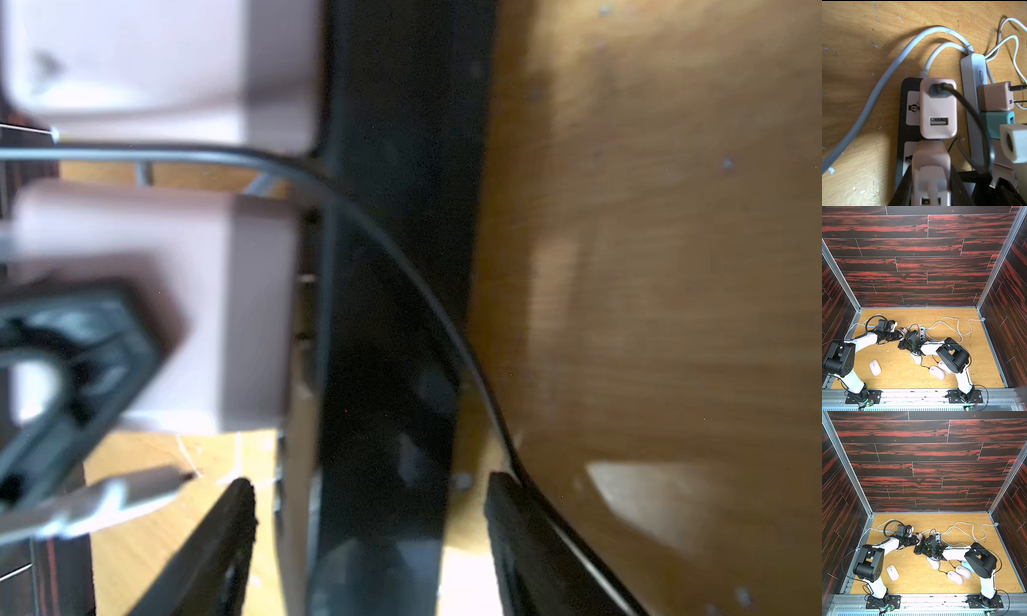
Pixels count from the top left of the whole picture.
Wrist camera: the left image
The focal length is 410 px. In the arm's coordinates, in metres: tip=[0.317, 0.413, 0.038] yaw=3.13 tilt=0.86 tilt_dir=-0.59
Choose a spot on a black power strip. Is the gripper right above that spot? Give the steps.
Black power strip: at (390, 282)
Spot straight below the gripper: (382, 500)
Offset right in the picture ~ 0.003 m
Offset up in the picture ~ 0.048 m
Picture right, in the arm's axes = (cos(yaw), sin(yaw)) = (cos(3.13), sin(3.13)) = (-1.000, 0.012)
Picture up, in the arm's axes = (-sin(yaw), cos(yaw)) = (-0.012, -1.000)
Move = offset right * picture right + offset up * picture up = 0.003 * (-1.000, 0.012) + 0.048 * (-0.012, -1.000) = (-0.004, -0.048) m
Target = tip + move = (0.317, 0.413) + (-0.004, -0.048) = (0.313, 0.365) m
Length of the move = sqrt((-0.004)**2 + (-0.048)**2) = 0.048 m
Lined up (within 0.02 m)? 0.048 >= 0.02, so no
